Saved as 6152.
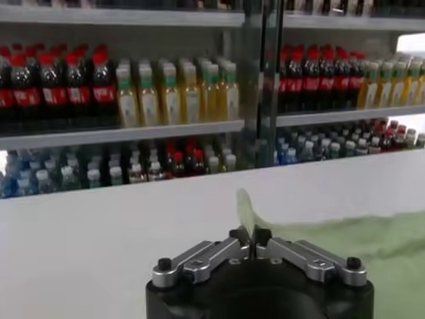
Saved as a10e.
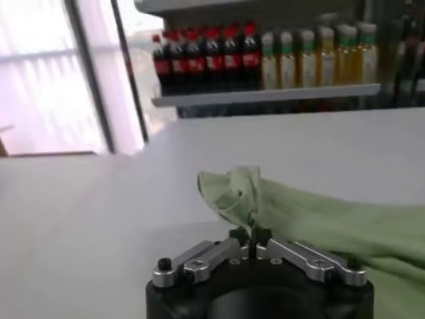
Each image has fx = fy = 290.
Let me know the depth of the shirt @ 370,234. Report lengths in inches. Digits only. 9.9
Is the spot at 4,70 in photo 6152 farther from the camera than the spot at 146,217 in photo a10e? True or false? True.
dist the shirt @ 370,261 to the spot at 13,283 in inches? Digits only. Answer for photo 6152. 15.3
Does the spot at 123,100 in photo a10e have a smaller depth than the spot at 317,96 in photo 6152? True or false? False.
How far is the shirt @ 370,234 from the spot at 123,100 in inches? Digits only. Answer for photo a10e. 75.1
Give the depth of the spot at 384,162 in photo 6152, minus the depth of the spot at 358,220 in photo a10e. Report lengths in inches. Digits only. 11.7
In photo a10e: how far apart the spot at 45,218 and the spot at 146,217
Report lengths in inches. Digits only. 5.2
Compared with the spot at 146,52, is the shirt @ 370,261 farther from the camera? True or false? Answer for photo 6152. False.
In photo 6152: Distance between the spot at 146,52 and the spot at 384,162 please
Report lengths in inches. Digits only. 39.4
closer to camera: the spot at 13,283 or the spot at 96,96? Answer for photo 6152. spot at 13,283
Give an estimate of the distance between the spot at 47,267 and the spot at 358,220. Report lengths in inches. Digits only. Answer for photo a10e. 11.9
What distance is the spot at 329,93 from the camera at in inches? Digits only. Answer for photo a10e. 40.9
